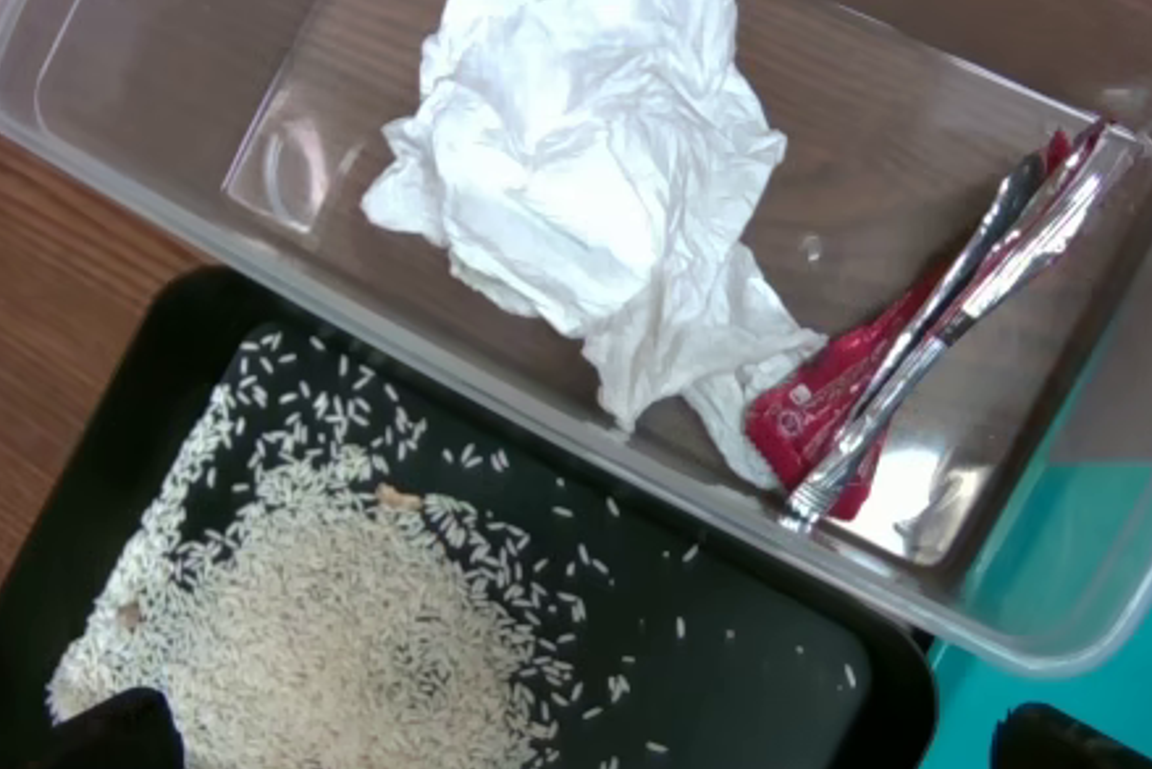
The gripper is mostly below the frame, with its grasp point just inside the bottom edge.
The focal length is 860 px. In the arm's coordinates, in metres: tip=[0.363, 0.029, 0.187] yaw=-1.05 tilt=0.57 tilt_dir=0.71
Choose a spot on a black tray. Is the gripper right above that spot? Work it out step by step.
Black tray: pixel (741, 699)
Spot straight below the gripper: (654, 596)
Gap right in the picture ~ 0.029 m
Gap up in the picture ~ -0.033 m
Picture right, in the arm's axes = (cos(yaw), sin(yaw)) = (cos(-1.05), sin(-1.05)) = (0.498, -0.867)
Picture up, in the arm's axes = (-sin(yaw), cos(yaw)) = (0.867, 0.498)
Move = gap right * picture right + gap up * picture up = 0.029 * (0.498, -0.867) + (-0.033) * (0.867, 0.498) = (-0.014, -0.042) m
New position = tip + move = (0.363, 0.029) + (-0.014, -0.042) = (0.349, -0.013) m
Distance to move = sqrt((-0.014)**2 + (-0.042)**2) = 0.044 m
Lined up (within 0.02 m)? 0.044 >= 0.02, so no
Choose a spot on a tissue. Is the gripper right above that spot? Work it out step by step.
Tissue: pixel (591, 148)
Spot straight below the gripper: (654, 596)
Gap right in the picture ~ -0.019 m
Gap up in the picture ~ 0.141 m
Picture right, in the arm's axes = (cos(yaw), sin(yaw)) = (cos(-1.05), sin(-1.05)) = (0.498, -0.867)
Picture up, in the arm's axes = (-sin(yaw), cos(yaw)) = (0.867, 0.498)
Move = gap right * picture right + gap up * picture up = -0.019 * (0.498, -0.867) + 0.141 * (0.867, 0.498) = (0.113, 0.087) m
New position = tip + move = (0.363, 0.029) + (0.113, 0.087) = (0.476, 0.116) m
Distance to move = sqrt(0.113**2 + 0.087**2) = 0.143 m
Lined up (within 0.02 m)? 0.143 >= 0.02, so no
